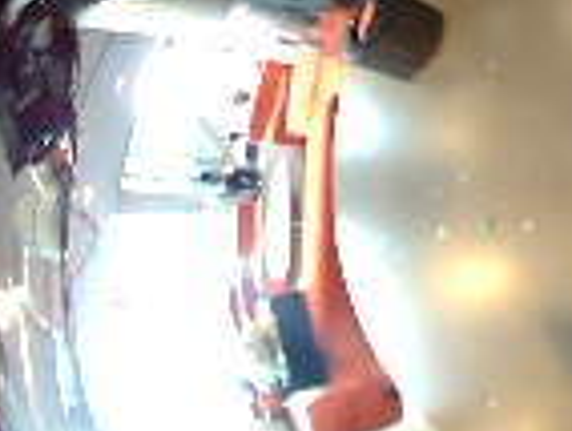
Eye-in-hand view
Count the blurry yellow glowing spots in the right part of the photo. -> There is one blurry yellow glowing spot.
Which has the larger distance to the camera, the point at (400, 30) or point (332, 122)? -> point (332, 122)
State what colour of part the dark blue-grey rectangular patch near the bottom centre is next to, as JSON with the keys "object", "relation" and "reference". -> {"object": "dark blue-grey rectangular patch", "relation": "next to", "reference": "orange-red part"}
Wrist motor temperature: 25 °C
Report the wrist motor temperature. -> The wrist motor temperature is 25 °C.
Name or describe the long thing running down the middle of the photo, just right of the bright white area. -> a long orange-red plastic-looking part
